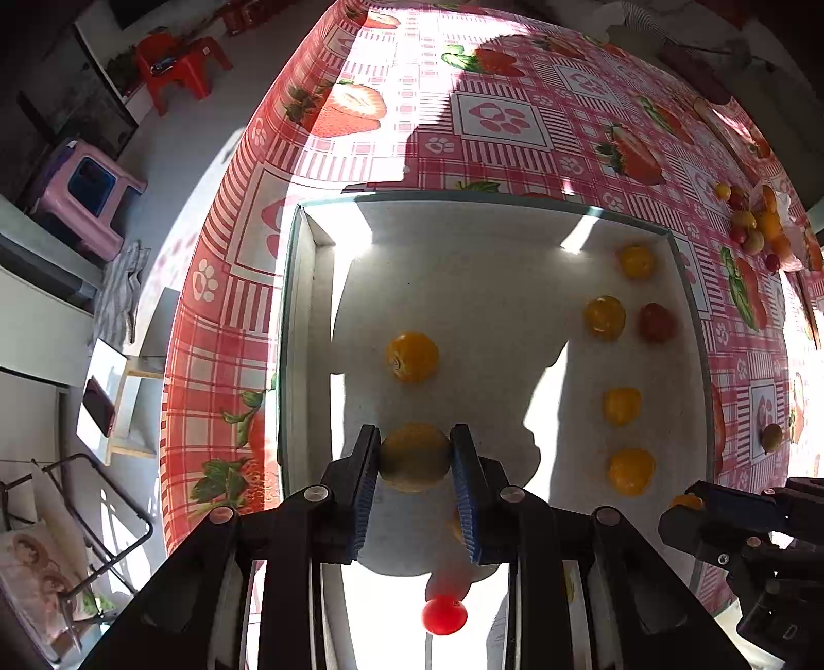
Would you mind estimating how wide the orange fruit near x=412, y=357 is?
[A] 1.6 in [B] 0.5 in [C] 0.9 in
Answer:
[C] 0.9 in
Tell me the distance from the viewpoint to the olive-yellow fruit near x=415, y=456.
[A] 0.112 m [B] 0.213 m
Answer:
[A] 0.112 m
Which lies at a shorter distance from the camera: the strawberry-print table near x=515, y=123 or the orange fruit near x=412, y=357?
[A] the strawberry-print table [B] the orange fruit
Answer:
[B] the orange fruit
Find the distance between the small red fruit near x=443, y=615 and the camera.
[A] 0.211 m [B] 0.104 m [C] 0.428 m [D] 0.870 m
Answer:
[B] 0.104 m
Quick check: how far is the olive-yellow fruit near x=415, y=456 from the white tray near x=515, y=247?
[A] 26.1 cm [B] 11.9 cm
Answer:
[B] 11.9 cm
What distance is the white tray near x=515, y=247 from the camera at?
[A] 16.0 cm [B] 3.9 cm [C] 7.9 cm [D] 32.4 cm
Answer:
[A] 16.0 cm
